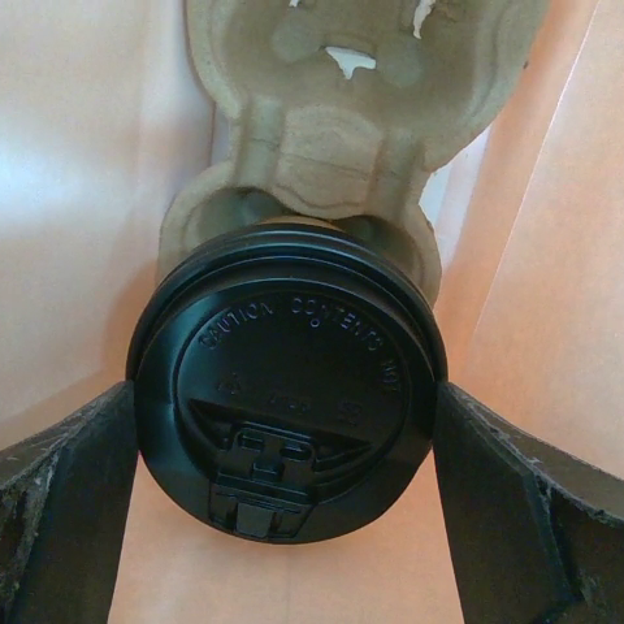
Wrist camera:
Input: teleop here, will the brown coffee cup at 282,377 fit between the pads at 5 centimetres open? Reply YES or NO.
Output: NO
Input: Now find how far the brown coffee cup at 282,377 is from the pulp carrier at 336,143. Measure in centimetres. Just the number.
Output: 7.8
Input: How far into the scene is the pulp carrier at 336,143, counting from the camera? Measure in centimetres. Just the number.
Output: 17.2
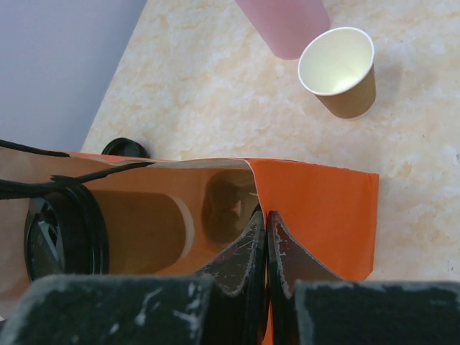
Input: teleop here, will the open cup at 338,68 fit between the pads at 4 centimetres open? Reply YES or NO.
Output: NO
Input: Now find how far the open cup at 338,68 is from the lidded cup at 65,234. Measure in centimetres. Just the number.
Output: 34.9
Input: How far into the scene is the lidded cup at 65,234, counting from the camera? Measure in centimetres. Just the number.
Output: 18.9
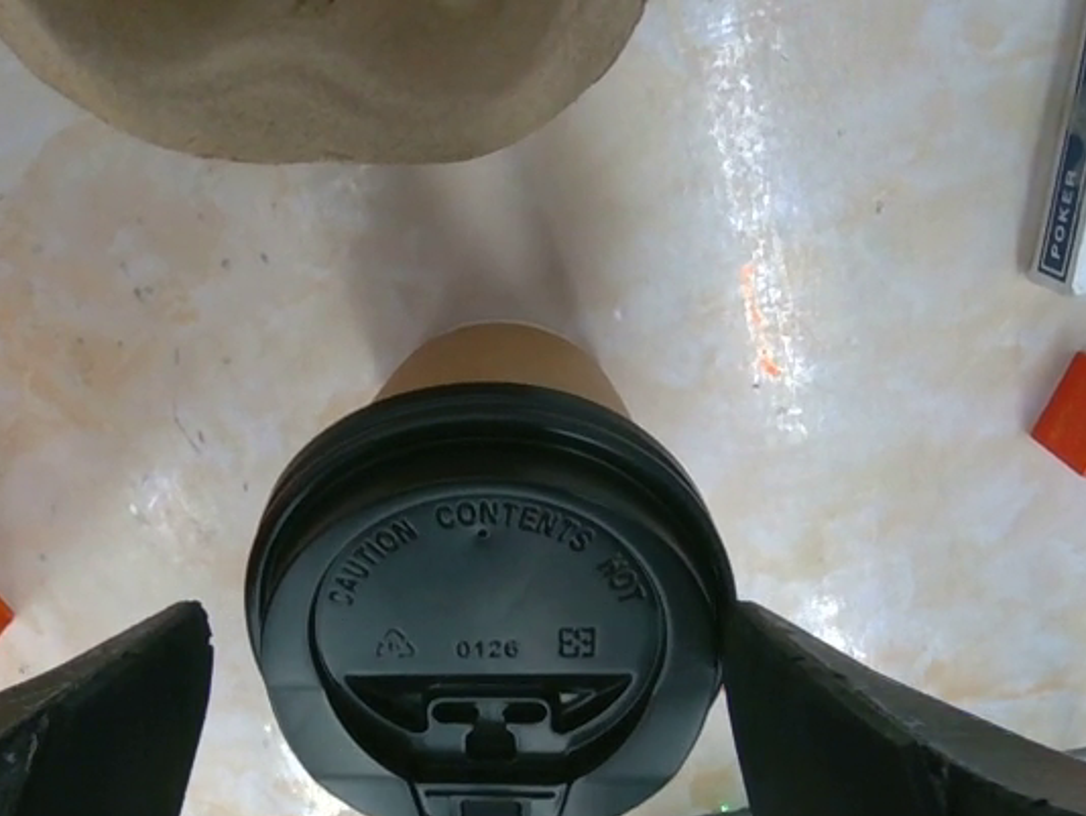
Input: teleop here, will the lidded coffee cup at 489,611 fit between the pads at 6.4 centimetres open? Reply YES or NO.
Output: NO
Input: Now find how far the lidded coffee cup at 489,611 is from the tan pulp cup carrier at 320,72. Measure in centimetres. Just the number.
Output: 8.7
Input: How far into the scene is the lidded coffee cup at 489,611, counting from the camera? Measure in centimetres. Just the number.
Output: 14.0
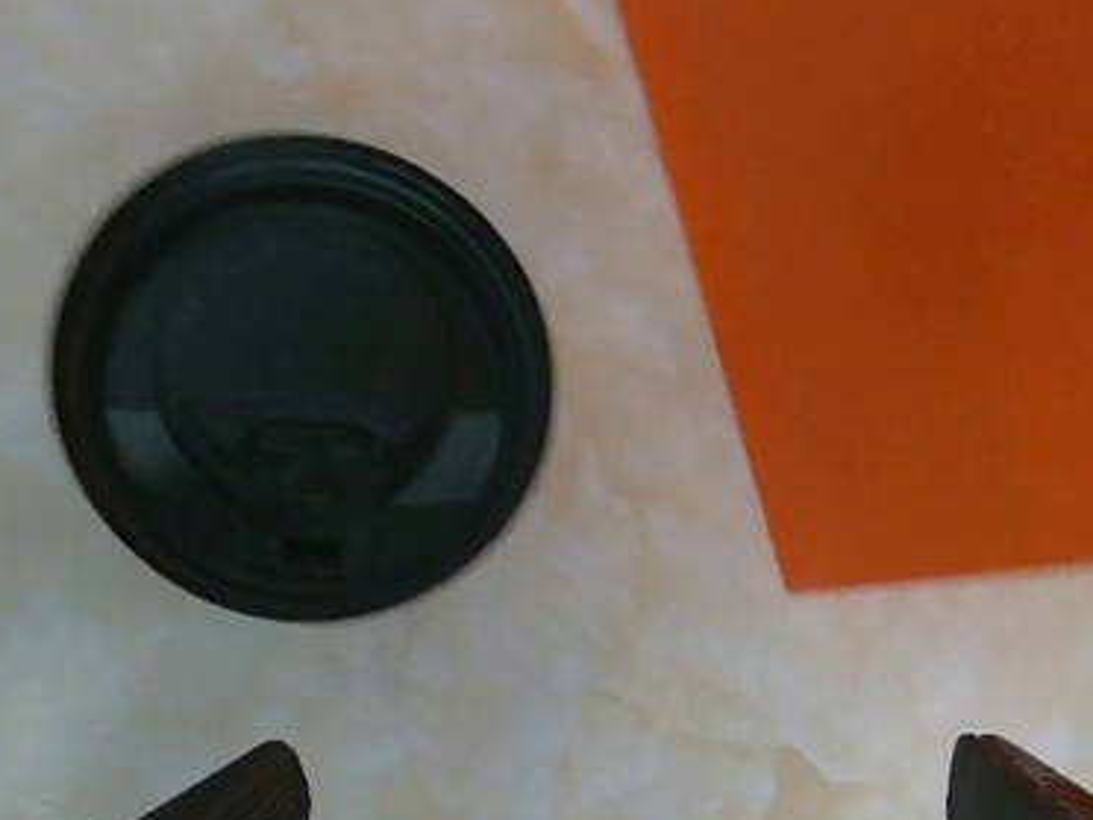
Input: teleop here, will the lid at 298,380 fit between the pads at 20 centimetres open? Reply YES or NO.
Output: YES
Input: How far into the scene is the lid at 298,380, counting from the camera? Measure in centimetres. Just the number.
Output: 25.0
